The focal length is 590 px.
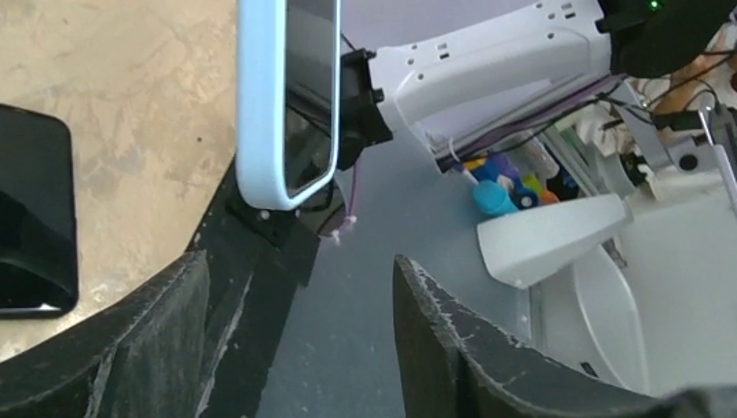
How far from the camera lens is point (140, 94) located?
51.1cm

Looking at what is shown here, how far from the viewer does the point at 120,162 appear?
46.8 centimetres

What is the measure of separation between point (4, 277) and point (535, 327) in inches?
30.59

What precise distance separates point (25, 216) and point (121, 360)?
14.05 inches

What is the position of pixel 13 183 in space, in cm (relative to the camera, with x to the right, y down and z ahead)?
(-24.0, -1.7, 38.2)

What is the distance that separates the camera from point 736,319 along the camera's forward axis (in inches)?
96.62

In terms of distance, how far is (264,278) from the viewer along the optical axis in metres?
0.537

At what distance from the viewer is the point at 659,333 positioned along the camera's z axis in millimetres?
2596

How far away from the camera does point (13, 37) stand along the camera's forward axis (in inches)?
16.97

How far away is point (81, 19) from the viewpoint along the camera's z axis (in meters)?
0.488

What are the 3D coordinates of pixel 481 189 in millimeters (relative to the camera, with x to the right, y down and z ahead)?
(176, -33, 941)

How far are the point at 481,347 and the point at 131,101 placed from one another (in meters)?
0.483

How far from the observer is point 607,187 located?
147.7 cm

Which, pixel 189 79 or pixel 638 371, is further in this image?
pixel 638 371

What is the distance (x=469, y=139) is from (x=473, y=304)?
24.7 centimetres

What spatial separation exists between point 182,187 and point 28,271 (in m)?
0.162

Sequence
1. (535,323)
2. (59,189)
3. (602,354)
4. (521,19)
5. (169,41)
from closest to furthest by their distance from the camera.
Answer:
1. (59,189)
2. (521,19)
3. (169,41)
4. (535,323)
5. (602,354)

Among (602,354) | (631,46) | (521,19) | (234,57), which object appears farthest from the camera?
(602,354)

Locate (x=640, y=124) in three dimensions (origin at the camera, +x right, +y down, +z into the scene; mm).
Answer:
(377, -119, 839)

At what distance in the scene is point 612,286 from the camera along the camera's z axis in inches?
51.43

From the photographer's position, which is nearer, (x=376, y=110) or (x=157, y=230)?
(x=157, y=230)

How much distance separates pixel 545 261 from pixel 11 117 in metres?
0.713

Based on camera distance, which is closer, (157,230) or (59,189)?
(59,189)
